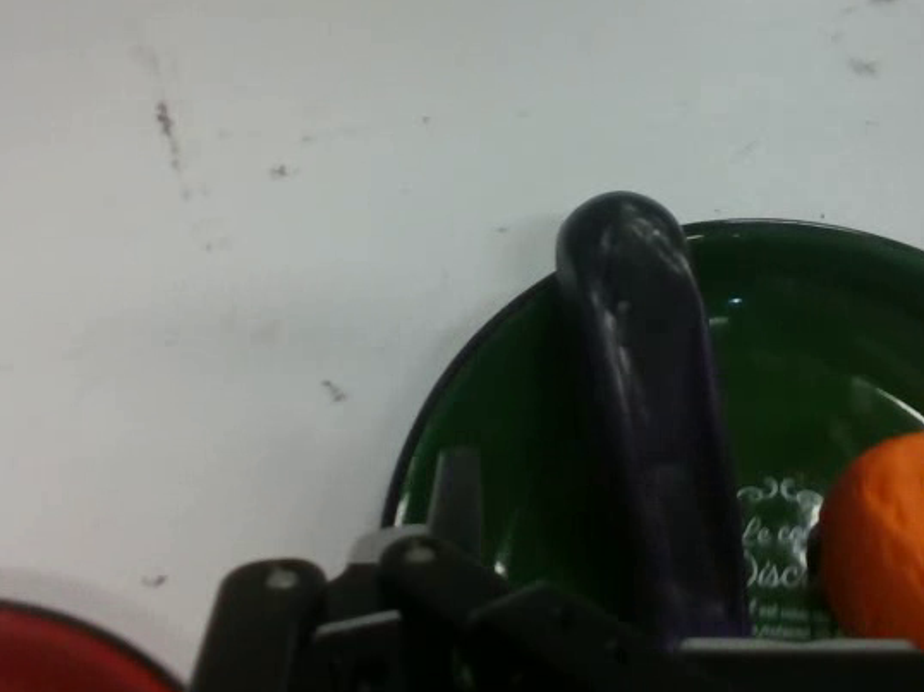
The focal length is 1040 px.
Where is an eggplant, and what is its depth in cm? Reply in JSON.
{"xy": [648, 378], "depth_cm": 29.2}
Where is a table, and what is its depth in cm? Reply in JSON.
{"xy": [330, 50], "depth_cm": 44.3}
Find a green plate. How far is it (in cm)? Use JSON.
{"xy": [502, 368], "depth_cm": 33.1}
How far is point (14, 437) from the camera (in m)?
0.356
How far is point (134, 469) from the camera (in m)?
0.347
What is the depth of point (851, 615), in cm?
28.8
